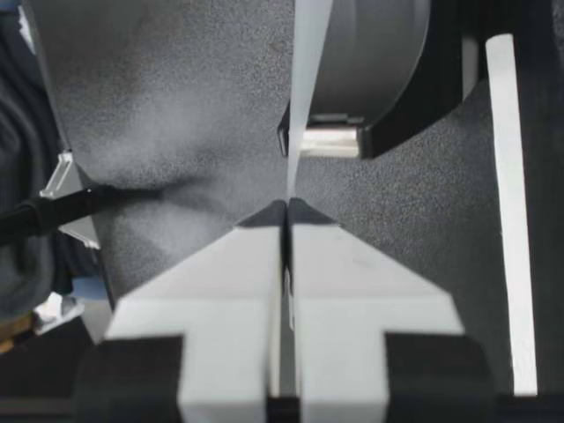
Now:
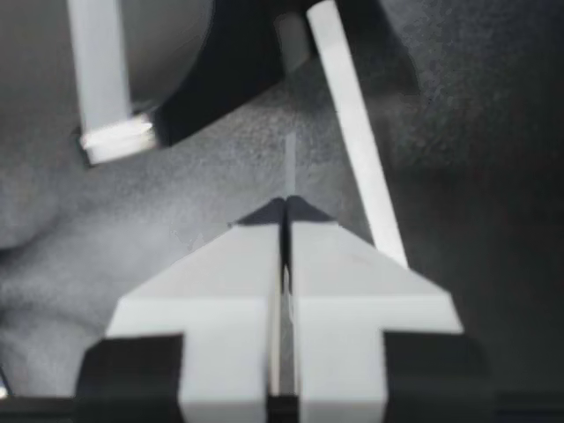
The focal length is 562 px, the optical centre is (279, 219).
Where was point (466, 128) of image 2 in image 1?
out of view
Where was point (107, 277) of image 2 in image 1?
[228, 223]
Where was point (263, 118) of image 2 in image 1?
hidden
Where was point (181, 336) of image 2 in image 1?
on the gripper
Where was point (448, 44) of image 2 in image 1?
out of view
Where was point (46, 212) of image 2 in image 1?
[177, 157]
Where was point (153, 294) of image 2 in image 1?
on the gripper
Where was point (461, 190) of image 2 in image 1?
out of view
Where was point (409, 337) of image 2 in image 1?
on the gripper
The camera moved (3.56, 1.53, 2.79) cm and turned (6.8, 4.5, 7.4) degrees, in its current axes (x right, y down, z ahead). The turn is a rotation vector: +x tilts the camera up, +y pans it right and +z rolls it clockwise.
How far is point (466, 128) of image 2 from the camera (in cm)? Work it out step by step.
Same point in image 1: out of view, so can't triangulate
Estimated depth ≈ 15.7 cm
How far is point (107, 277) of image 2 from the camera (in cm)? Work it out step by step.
Same point in image 1: (228, 223)
Lens distortion: small
Without the rotation = (228, 223) rotated by (-6.8, -4.5, -7.4) degrees = (188, 300)
Disparity in x = 188 - 107 = 81 px
Pixels from centre = 188 - 279 = -91 px
Depth = (focal length * move right - pixels from centre * move ahead) / disparity = (562 * 3.56 - (-91) * 2.79) / 81 = (2000.72 - (-253.89)) / 81 = 2254.61 / 81 = 27.8 cm
